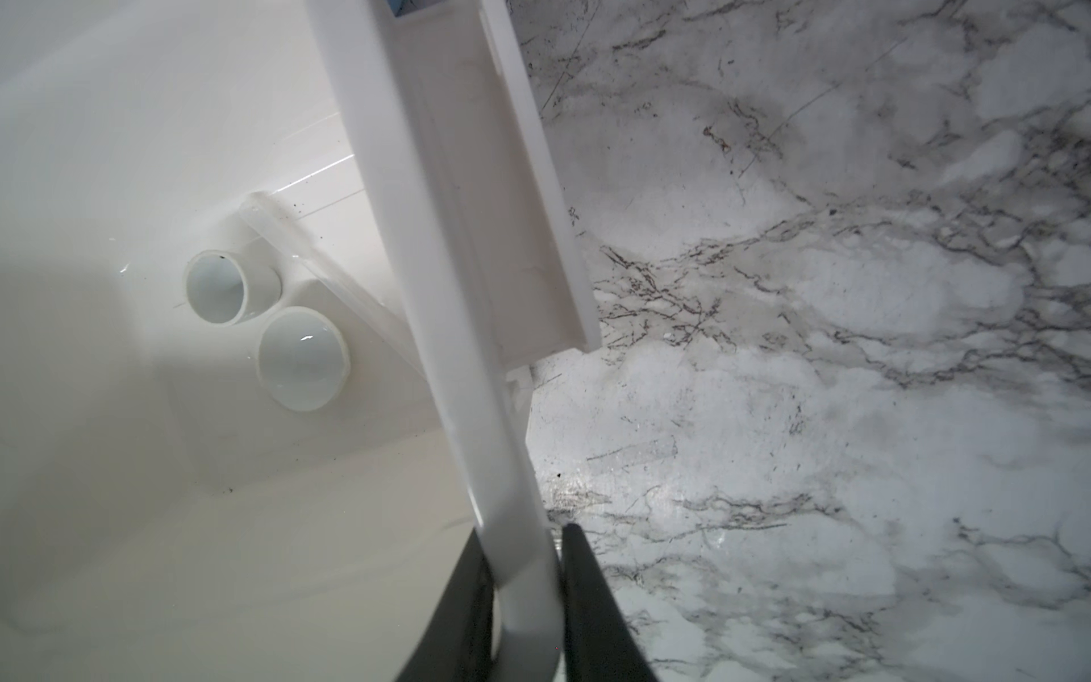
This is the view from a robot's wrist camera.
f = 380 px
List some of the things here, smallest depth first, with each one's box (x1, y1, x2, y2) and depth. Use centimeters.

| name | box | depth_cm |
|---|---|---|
| white plastic tube | [238, 193, 424, 376] | 24.2 |
| small white cup | [256, 306, 350, 412] | 25.0 |

